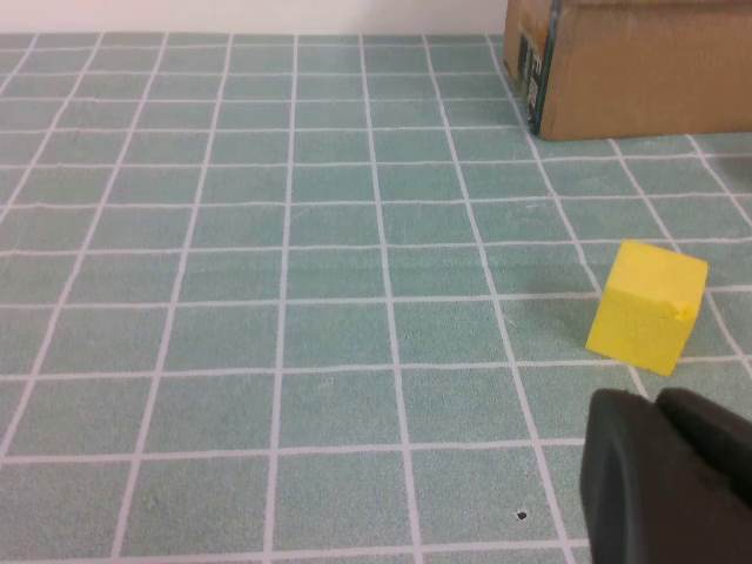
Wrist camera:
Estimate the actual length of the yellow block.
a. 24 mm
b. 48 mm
b
